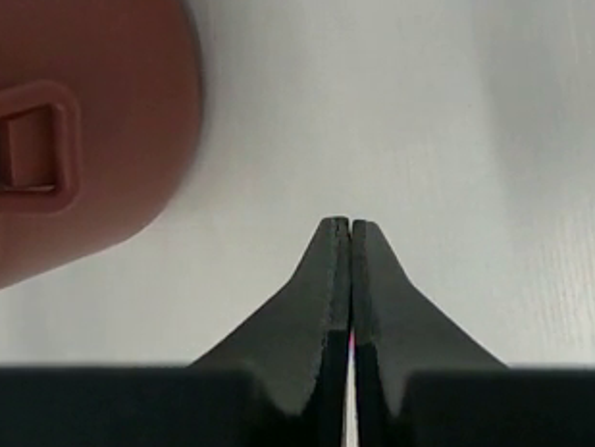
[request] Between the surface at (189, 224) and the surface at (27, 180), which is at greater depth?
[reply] surface at (189, 224)
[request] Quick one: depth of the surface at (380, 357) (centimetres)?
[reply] 8.4
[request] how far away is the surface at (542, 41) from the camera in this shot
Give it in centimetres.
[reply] 20.0
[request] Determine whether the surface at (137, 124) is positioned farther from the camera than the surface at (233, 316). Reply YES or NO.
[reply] NO.
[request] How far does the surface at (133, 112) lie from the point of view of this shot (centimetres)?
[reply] 25.9
